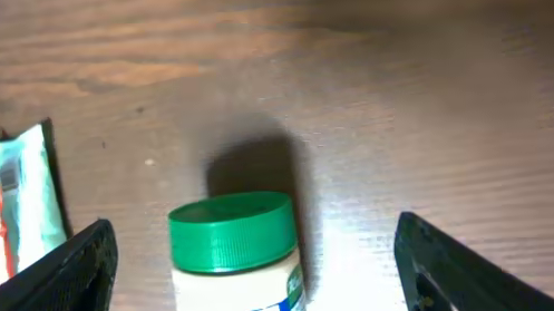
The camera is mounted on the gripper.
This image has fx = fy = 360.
Is the arm lined up on the small bottle at (x=237, y=279), give or take 3 centimetres? True or false?
=> False
Depth reading at the small bottle at (x=237, y=279)? (Unit: cm) No need to be exact. Say it as you would aloud.
=> Fifteen centimetres
